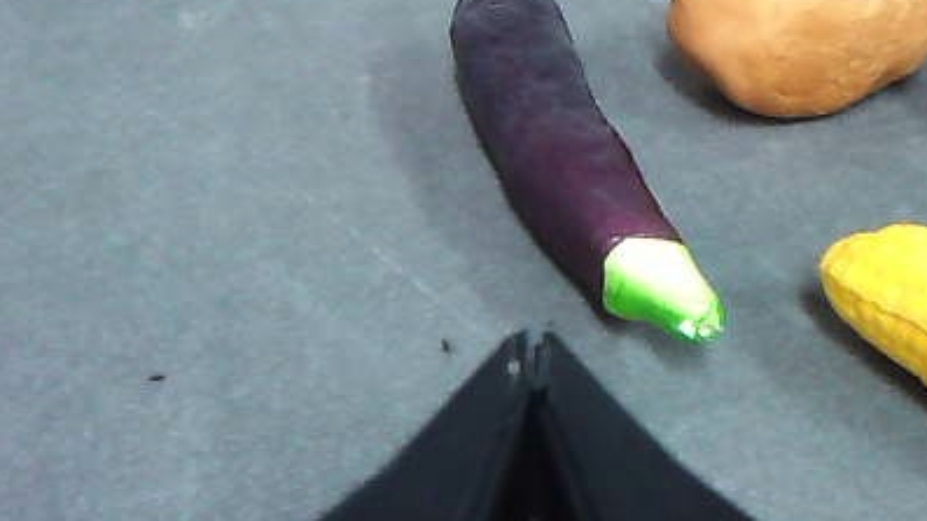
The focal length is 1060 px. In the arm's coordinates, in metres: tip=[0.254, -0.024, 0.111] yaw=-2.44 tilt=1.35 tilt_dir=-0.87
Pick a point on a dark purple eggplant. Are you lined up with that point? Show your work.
Dark purple eggplant: at (563, 162)
Spot straight below the gripper: below the picture
Offset right in the picture ≈ 0.009 m
Offset up in the picture ≈ 0.143 m
Picture right, in the arm's axes = (cos(yaw), sin(yaw)) = (cos(-2.44), sin(-2.44)) = (-0.764, -0.645)
Picture up, in the arm's axes = (-sin(yaw), cos(yaw)) = (0.645, -0.764)
Move = offset right × picture right + offset up × picture up = 0.009 × (-0.764, -0.645) + 0.143 × (0.645, -0.764) = (0.085, -0.115) m
New position = tip + move = (0.254, -0.024) + (0.085, -0.115) = (0.339, -0.139) m
Length of the move = √(0.085² + (-0.115)²) = 0.143 m
Lined up (within 0.02 m)? 0.143 ≥ 0.02, so no
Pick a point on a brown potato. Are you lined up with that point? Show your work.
Brown potato: at (802, 17)
Spot straight below the gripper: below the picture
Offset right in the picture ≈ 0.085 m
Offset up in the picture ≈ 0.204 m
Picture right, in the arm's axes = (cos(yaw), sin(yaw)) = (cos(-2.44), sin(-2.44)) = (-0.764, -0.645)
Picture up, in the arm's axes = (-sin(yaw), cos(yaw)) = (0.645, -0.764)
Move = offset right × picture right + offset up × picture up = 0.085 × (-0.764, -0.645) + 0.204 × (0.645, -0.764) = (0.067, -0.211) m
New position = tip + move = (0.254, -0.024) + (0.067, -0.211) = (0.321, -0.235) m
Length of the move = √(0.067² + (-0.211)²) = 0.221 m
Lined up (within 0.02 m)? 0.221 ≥ 0.02, so no
